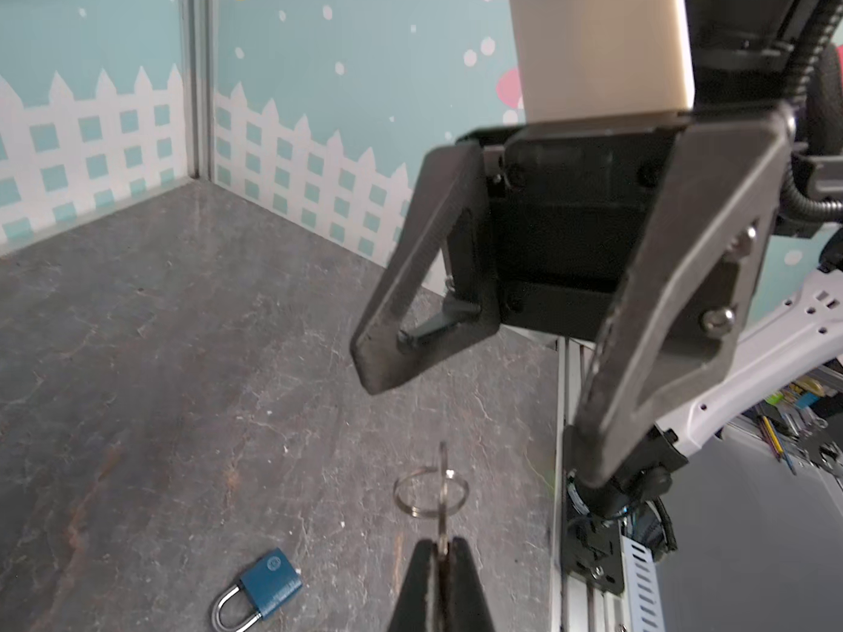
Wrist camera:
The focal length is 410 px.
- If I'm looking through this camera, how far away is the blue metal padlock (centimetres)? Leave out the unit.
= 33
- Would you mind estimating how wide the blue metal padlock is (centimetres)? Leave out the unit.
= 4
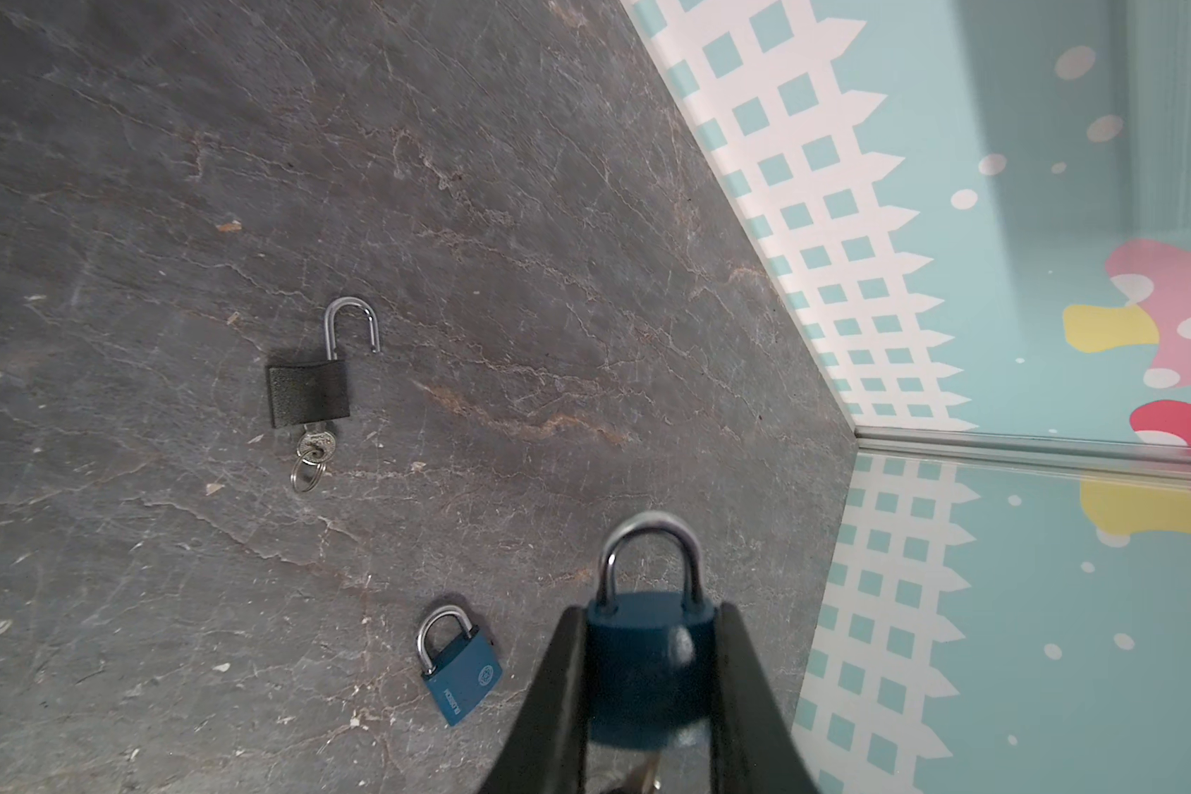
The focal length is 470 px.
- If I'm looking through this camera, how far away is the blue padlock near column 462, row 673 (centimetres)? Leave out the unit.
= 28
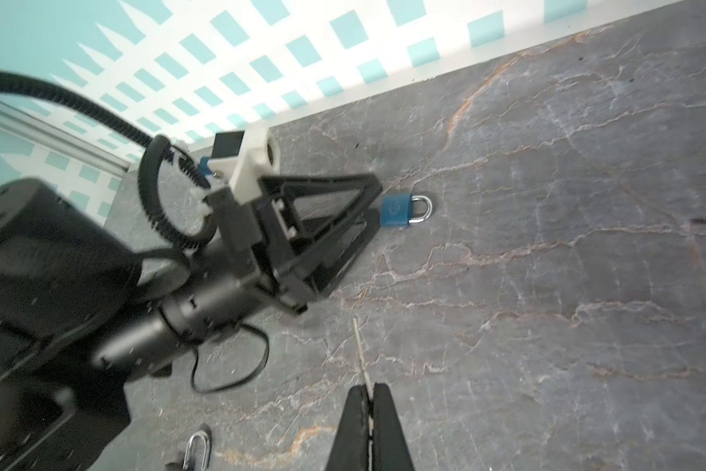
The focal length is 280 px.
- If I'm looking through this camera, how far away is the blue metal padlock near column 398, row 204 (centimetres)? Leave out the unit.
= 23
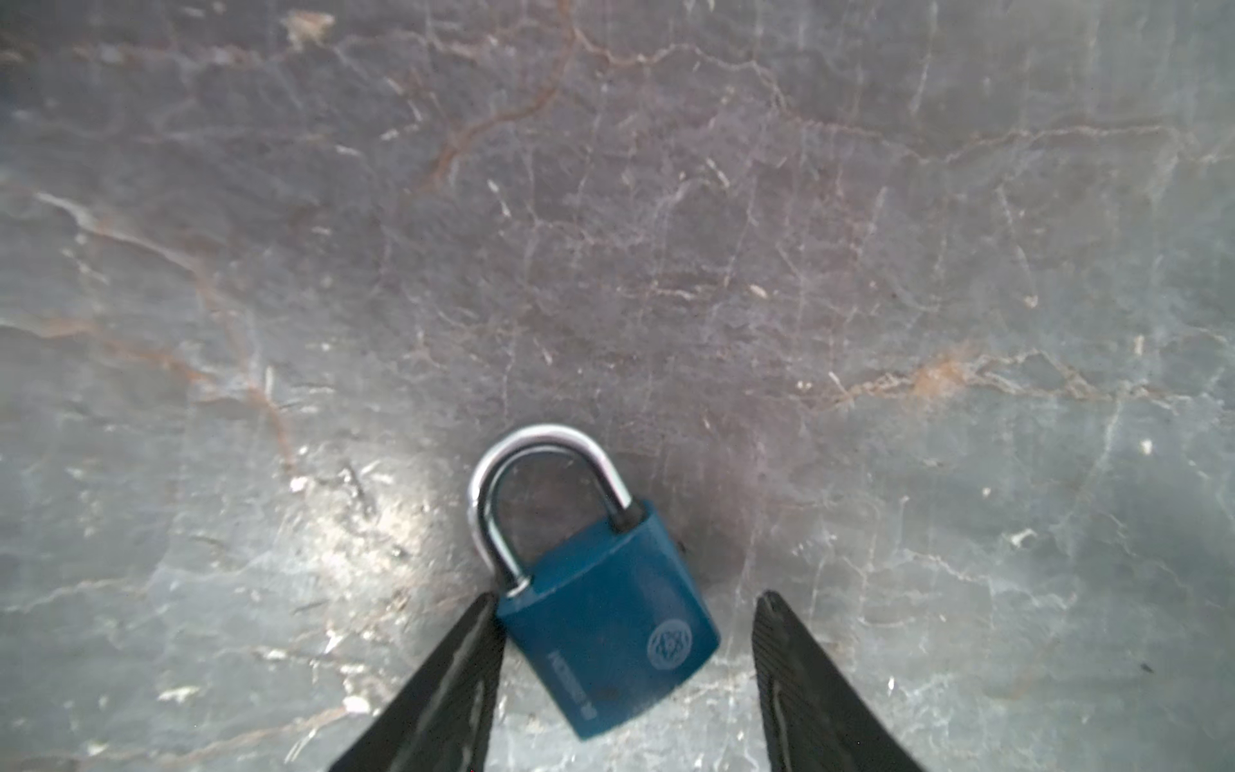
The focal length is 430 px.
- If I'm looking through this camera, how far away is the silver shackle (centimetres)? Leave out the unit.
= 9
